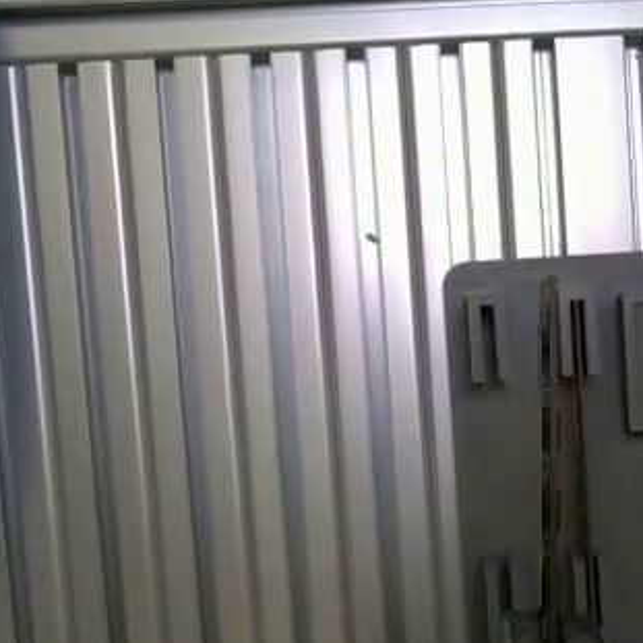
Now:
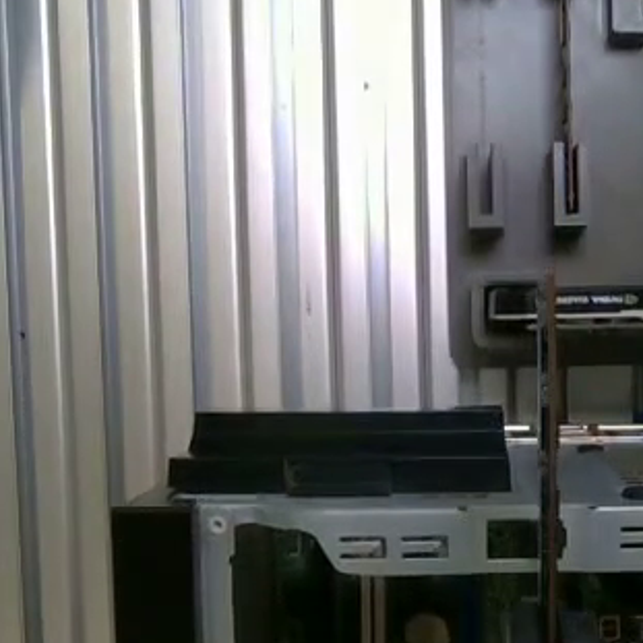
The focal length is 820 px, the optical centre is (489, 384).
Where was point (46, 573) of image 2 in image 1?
out of view
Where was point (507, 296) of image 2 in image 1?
out of view
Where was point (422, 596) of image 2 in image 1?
out of view
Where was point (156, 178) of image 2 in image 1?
[166, 586]
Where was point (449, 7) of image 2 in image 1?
[459, 402]
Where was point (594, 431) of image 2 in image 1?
out of view
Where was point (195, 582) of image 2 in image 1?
out of view
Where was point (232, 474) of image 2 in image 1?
out of view
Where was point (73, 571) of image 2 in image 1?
out of view
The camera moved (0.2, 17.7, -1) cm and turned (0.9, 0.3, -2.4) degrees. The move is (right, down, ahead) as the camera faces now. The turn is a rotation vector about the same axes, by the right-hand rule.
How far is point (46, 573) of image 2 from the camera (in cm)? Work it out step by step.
Same point in image 1: out of view, so can't triangulate
Estimated depth ≈ 36.5 cm
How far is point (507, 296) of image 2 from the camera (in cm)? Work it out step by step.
Same point in image 1: out of view, so can't triangulate
Estimated depth ≈ 29.4 cm
